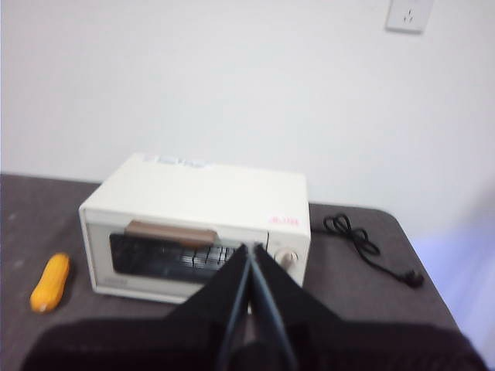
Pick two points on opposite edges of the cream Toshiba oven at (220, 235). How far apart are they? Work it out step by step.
Physical span ≈ 35.4 cm
Endpoints: (80, 218), (308, 247)
Span in pixels = sqrt((308 - 80)^2 + (247 - 218)^2) = 230 px
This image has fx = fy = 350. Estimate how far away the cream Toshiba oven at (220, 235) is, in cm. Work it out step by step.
Distance from the camera = focal length * physical span / span in pixels = 350 * 35.4 / 230 = 53.9 cm
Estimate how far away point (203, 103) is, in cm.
88.3
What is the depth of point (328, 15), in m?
0.785
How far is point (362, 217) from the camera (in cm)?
96.8
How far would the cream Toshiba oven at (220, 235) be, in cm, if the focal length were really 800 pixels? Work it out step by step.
Distance from the camera = focal length * physical span / span in pixels = 800 * 35.4 / 230 = 123.1 cm
